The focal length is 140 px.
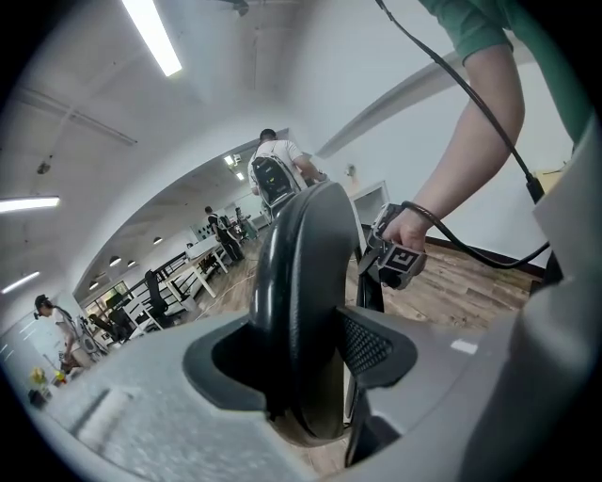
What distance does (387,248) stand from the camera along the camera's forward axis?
242 mm

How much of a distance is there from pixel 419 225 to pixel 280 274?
0.252 meters

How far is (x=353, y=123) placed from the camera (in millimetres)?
1339

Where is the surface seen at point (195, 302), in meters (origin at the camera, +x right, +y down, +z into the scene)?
(-2.094, 1.274, 2.310)

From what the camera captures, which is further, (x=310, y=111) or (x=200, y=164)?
(x=200, y=164)

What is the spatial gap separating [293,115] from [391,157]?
2.055 meters

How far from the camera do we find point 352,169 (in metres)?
1.869

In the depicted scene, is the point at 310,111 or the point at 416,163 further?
the point at 310,111

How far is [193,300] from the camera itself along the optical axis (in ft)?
7.451

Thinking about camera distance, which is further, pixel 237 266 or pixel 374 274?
pixel 237 266

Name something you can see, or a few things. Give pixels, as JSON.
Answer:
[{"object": "chair", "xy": [156, 294]}]

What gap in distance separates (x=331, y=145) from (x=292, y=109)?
1.119 meters

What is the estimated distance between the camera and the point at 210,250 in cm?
302.4

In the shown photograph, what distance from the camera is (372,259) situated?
0.316 meters

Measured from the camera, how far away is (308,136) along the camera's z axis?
2186mm

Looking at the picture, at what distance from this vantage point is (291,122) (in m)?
2.235

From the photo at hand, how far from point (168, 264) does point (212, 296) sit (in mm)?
1444

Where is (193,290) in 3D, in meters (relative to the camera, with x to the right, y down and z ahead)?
(-2.619, 1.263, 2.883)
